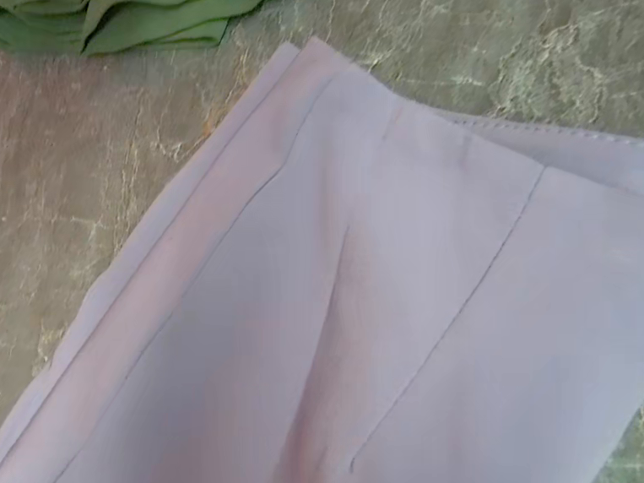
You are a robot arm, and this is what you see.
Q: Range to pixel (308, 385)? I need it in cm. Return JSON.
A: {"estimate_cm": 21}
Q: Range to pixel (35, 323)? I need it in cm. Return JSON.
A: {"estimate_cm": 29}
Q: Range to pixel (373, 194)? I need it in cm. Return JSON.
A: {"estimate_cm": 23}
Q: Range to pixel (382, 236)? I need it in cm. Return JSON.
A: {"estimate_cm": 22}
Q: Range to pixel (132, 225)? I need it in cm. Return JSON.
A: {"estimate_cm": 29}
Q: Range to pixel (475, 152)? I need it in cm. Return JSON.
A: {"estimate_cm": 22}
